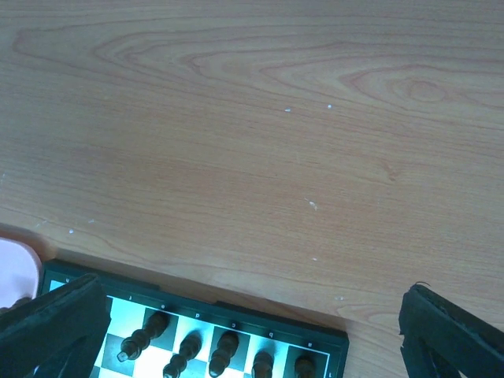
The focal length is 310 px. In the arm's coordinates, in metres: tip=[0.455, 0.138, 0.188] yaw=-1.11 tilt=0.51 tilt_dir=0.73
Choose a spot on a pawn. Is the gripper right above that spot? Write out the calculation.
Pawn: pixel (134, 344)
Spot straight below the gripper: (286, 237)
Error right in the image ≈ -0.106 m
Error up in the image ≈ -0.075 m
Image right, in the arm's axes = (cos(yaw), sin(yaw)) = (cos(-1.11), sin(-1.11)) = (0.445, -0.896)
Image up, in the arm's axes = (-sin(yaw), cos(yaw)) = (0.896, 0.445)
Move = error right × image right + error up × image up = -0.106 × (0.445, -0.896) + (-0.075) × (0.896, 0.445) = (-0.114, 0.062) m
Goal = tip + move = (0.455, 0.138) + (-0.114, 0.062) = (0.341, 0.200) m
Length of the move = √((-0.114)² + 0.062²) = 0.130 m
Lined up (within 0.02 m)? 0.130 ≥ 0.02, so no
